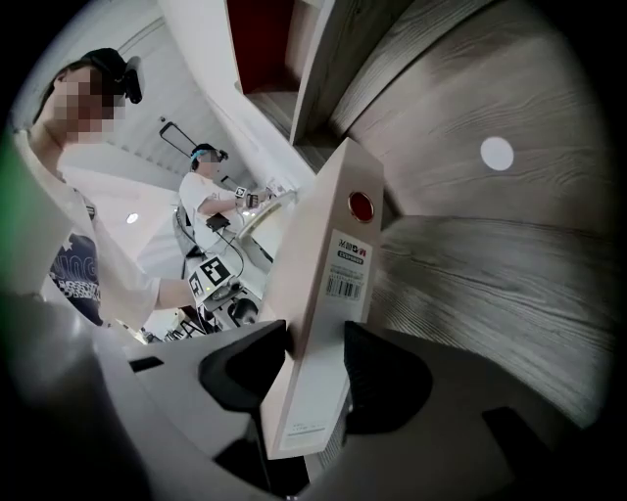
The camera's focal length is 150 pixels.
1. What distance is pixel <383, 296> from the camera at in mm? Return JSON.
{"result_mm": 245}
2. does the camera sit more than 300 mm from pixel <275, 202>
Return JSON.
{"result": true}
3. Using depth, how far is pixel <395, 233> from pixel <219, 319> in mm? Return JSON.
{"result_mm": 448}
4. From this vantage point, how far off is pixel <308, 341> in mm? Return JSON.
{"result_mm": 86}
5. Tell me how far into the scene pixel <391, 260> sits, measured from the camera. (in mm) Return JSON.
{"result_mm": 298}
